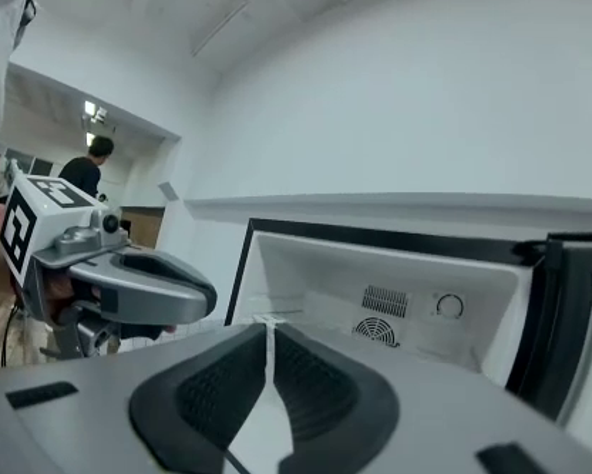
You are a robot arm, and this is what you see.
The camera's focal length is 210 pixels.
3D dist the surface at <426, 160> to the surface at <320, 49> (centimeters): 113.4
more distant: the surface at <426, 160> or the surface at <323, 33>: surface at <323, 33>
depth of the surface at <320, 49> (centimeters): 117.0
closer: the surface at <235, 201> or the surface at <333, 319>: surface at <333, 319>
